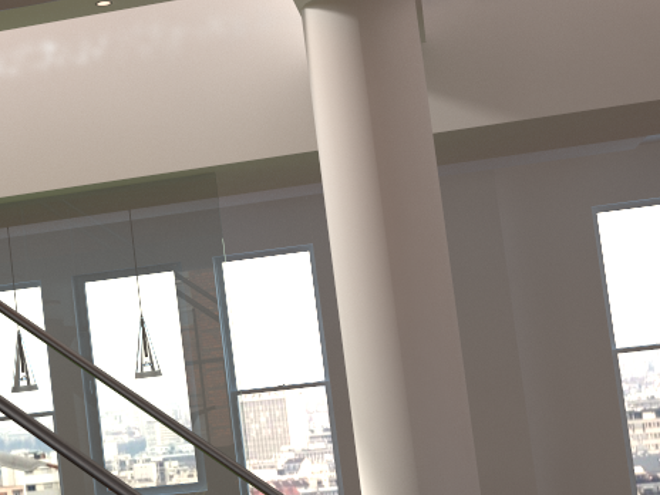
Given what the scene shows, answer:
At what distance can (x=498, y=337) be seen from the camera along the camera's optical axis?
8.82 m

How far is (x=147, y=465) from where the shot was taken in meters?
4.48

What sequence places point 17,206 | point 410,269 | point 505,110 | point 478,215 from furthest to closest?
point 478,215
point 17,206
point 505,110
point 410,269

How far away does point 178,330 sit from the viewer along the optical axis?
14.8 ft

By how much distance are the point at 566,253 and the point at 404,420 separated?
5.69 m

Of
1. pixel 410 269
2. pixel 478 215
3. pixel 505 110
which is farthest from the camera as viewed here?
pixel 478 215

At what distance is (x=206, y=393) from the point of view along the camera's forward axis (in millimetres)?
4480

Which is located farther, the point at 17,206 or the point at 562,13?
the point at 17,206

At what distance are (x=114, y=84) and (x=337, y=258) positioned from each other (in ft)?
4.31

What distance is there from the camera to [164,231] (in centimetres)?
453

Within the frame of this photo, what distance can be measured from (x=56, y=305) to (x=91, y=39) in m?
0.97

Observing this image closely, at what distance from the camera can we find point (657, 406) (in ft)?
29.2

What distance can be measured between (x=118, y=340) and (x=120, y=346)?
0.8 inches

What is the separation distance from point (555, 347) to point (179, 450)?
489cm

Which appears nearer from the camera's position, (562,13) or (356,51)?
(356,51)

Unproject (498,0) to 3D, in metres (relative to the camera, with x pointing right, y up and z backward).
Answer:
(0.56, 0.82, -4.32)

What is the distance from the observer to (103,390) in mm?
4514

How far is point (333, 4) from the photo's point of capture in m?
3.54

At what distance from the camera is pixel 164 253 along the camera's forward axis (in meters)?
4.53

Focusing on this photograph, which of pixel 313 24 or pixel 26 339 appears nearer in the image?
pixel 313 24

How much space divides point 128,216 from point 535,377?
16.3 ft

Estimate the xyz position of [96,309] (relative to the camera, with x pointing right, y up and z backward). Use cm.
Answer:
(-85, -23, -454)

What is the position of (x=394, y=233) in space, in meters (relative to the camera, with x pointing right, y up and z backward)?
(0.17, 0.04, -3.48)
